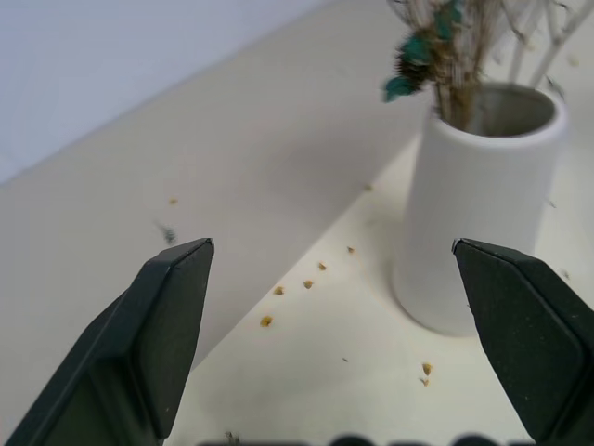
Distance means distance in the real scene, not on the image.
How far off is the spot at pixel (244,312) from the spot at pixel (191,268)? 20.0 centimetres
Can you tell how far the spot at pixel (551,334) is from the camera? 6.5 centimetres
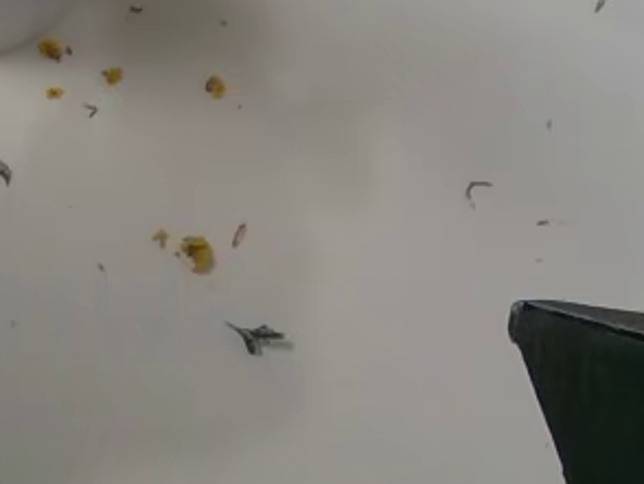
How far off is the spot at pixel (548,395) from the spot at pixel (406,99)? 21.9 centimetres
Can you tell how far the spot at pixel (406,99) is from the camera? 31.0 centimetres
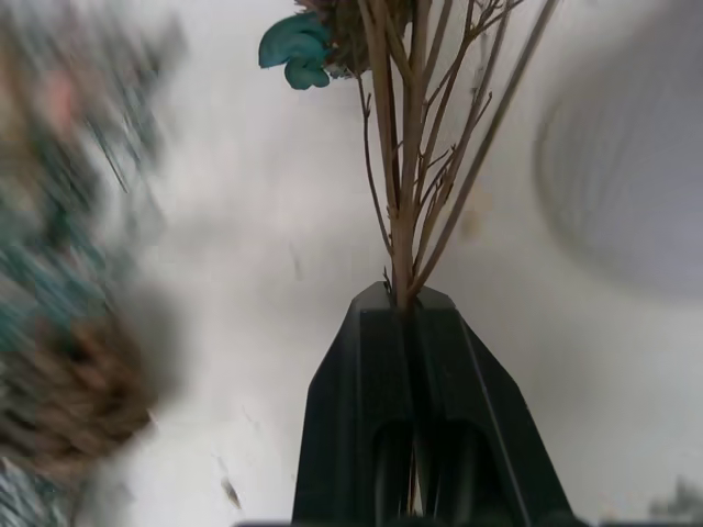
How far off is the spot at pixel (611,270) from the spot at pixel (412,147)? 9.8 centimetres
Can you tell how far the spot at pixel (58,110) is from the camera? 16.5 centimetres
